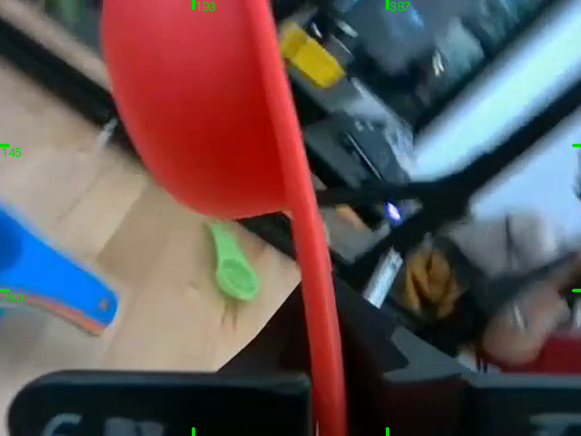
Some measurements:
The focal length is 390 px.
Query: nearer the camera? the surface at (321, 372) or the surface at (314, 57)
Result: The surface at (321, 372)
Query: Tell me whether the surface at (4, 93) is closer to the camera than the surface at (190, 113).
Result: No
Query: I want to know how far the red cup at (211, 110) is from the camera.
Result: Approximately 8.1 centimeters
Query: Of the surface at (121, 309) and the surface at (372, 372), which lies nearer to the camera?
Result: The surface at (372, 372)
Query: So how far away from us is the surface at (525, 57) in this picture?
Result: Approximately 268.1 centimeters
